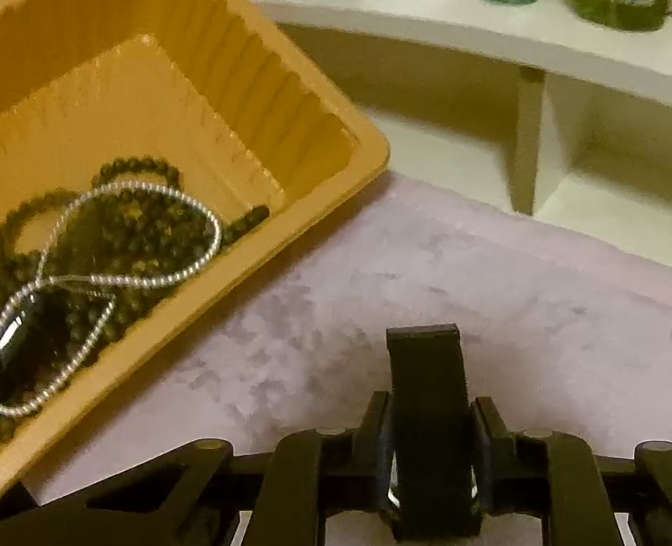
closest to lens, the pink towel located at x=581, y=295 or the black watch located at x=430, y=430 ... black watch
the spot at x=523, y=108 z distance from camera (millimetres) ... 234
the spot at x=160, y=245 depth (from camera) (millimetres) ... 257
